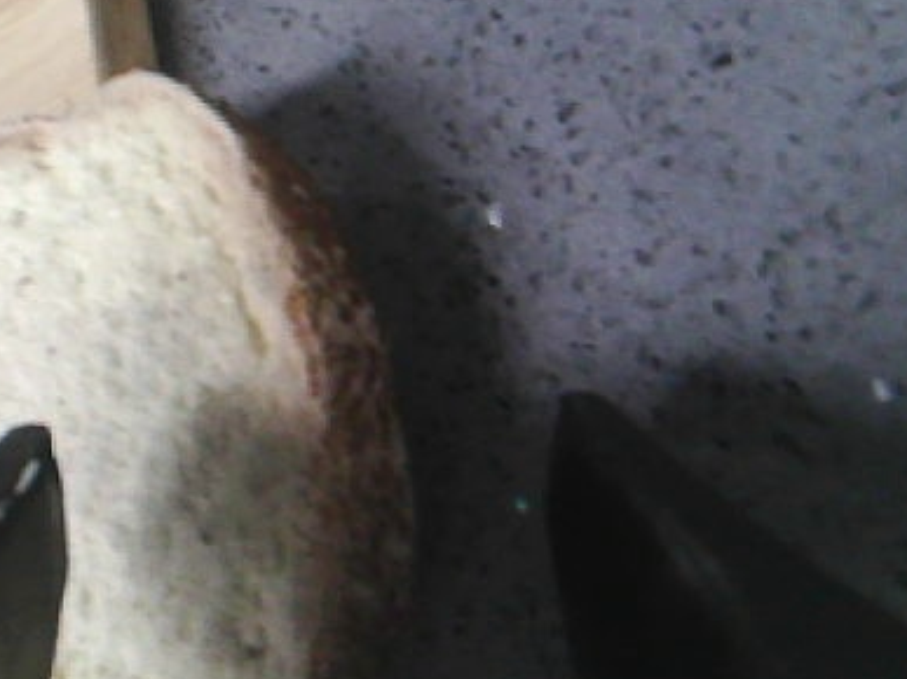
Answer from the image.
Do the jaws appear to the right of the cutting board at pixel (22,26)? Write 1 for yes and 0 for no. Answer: 1
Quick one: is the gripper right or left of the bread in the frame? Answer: Right
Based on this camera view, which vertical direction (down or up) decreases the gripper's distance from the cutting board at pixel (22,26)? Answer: Up
